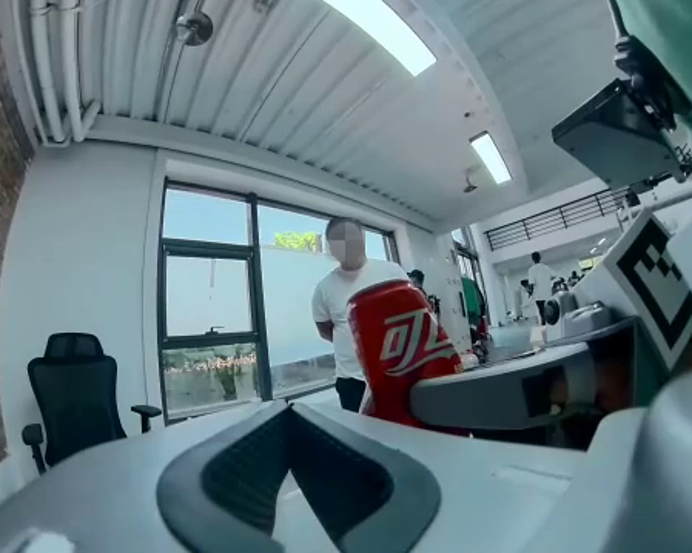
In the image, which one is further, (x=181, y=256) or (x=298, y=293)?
(x=298, y=293)

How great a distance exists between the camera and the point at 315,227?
2.908m

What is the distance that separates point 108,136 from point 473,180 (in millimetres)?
4381

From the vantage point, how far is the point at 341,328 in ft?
3.853

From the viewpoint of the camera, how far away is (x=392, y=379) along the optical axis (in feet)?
0.447

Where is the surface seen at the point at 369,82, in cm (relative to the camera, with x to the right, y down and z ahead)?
(26.7, -156.9, 164.2)

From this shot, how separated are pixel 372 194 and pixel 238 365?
2785mm

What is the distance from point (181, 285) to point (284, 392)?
1.393 m

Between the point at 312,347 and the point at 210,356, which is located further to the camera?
the point at 312,347

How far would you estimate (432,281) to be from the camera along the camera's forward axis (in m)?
3.594

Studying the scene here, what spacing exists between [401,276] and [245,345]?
1491 mm

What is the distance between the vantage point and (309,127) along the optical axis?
1.986 m

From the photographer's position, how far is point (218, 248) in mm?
1876

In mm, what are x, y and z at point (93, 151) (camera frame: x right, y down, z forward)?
(-1859, -1051, 1009)

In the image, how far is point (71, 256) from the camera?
0.837 m

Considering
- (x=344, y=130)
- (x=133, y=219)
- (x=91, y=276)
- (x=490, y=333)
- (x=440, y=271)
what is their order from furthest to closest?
(x=490, y=333), (x=440, y=271), (x=344, y=130), (x=133, y=219), (x=91, y=276)

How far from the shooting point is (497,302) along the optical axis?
7320mm
